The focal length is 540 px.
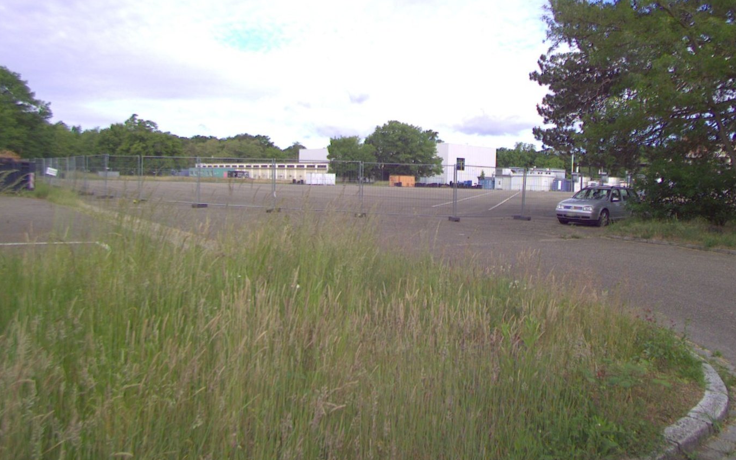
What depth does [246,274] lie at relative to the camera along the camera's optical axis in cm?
523

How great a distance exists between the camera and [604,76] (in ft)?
86.2

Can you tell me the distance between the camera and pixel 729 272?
30.1 feet

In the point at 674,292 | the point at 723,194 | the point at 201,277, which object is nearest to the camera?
the point at 201,277

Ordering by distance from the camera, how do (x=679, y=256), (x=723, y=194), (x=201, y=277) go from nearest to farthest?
(x=201, y=277)
(x=679, y=256)
(x=723, y=194)

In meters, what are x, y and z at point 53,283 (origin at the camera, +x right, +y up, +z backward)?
(-2.24, -0.36, -4.01)

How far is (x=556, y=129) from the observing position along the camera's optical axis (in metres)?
22.8

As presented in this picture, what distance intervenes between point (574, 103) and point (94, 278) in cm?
2224

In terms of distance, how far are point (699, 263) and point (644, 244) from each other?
333 cm

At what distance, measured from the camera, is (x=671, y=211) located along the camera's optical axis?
16599 millimetres

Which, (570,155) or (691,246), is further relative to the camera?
(570,155)

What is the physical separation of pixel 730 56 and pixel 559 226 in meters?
7.39

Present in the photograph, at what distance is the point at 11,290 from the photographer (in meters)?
4.21

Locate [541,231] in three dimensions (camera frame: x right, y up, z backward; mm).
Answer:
(5335, -33, -16272)

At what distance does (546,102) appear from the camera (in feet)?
77.1

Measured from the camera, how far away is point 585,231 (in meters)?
16.7

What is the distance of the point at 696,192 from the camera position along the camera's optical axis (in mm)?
15024

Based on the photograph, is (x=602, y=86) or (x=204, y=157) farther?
(x=602, y=86)

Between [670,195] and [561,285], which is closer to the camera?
[561,285]

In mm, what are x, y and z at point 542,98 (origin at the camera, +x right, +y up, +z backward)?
(7886, 5679, -23537)

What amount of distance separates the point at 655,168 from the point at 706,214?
2.24m

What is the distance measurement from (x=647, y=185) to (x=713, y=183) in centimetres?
188

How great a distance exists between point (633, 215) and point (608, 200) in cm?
187
